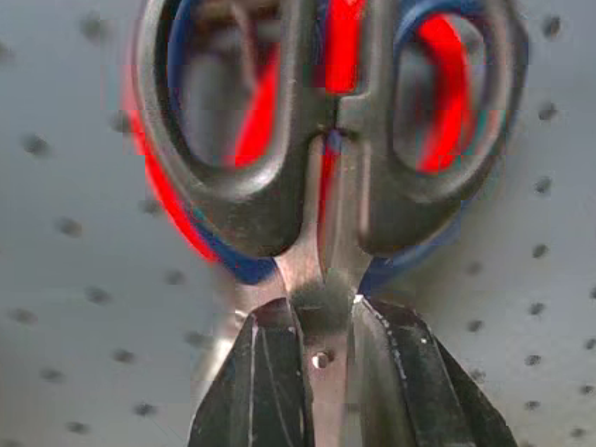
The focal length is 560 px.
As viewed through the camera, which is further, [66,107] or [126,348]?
[126,348]

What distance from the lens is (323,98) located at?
0.265ft

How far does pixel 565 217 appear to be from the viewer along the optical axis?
0.19 metres

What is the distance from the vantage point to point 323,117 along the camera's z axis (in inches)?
3.20

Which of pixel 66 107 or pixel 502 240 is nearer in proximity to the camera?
pixel 66 107

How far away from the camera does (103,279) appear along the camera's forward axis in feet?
0.55

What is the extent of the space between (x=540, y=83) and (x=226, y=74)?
9.1 cm

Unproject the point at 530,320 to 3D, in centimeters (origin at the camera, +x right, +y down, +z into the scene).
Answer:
(8.6, 3.6, 20.6)

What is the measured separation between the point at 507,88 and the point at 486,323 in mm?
131

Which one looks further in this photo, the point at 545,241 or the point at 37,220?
the point at 545,241

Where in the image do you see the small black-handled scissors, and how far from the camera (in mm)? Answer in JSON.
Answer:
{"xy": [323, 98], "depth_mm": 81}

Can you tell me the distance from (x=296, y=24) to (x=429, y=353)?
5.0cm

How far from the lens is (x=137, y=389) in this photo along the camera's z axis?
0.617 ft

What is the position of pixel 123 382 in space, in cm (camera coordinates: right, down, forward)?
(-6.0, 5.5, 18.6)

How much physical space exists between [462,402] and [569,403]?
19.1 centimetres

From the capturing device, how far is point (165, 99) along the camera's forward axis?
0.08 meters

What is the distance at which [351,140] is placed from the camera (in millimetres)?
84

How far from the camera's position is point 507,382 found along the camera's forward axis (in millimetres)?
218
